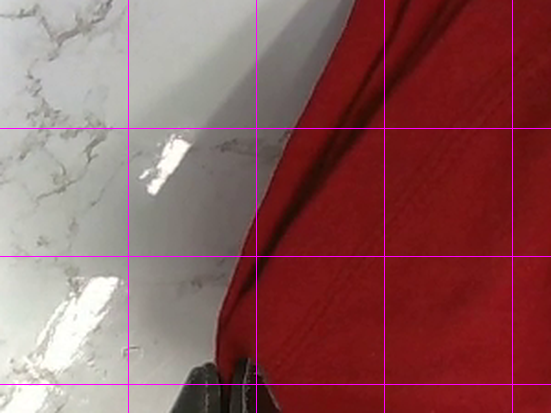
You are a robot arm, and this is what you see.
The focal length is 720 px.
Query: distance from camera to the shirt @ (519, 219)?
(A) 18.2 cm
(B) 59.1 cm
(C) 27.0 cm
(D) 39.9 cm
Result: (A) 18.2 cm
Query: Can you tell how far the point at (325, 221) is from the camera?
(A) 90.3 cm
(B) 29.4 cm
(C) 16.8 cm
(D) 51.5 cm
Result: (C) 16.8 cm
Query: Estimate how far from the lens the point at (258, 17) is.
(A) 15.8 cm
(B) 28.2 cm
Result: (A) 15.8 cm
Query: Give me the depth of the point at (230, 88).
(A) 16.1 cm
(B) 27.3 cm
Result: (A) 16.1 cm
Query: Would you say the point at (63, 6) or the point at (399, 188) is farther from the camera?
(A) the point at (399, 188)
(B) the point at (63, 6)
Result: (A) the point at (399, 188)
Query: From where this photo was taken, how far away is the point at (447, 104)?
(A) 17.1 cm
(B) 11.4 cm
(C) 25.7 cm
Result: (A) 17.1 cm
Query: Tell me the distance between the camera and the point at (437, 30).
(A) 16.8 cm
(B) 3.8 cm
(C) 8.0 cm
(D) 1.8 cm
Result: (A) 16.8 cm
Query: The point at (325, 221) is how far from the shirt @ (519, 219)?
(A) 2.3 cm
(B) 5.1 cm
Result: (B) 5.1 cm
